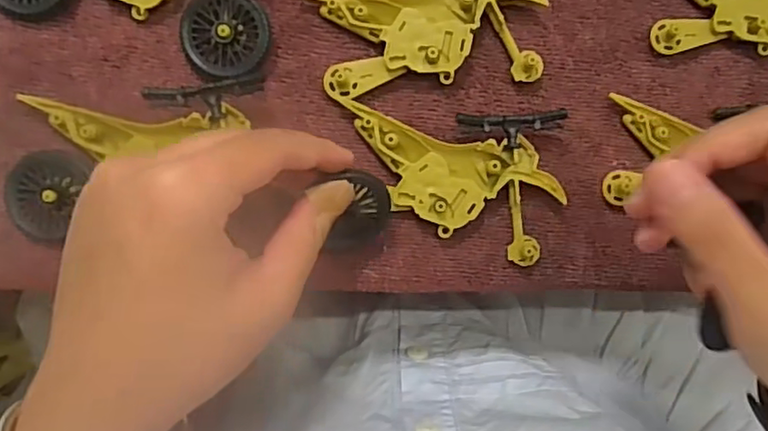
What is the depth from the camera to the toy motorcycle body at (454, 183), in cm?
27.8
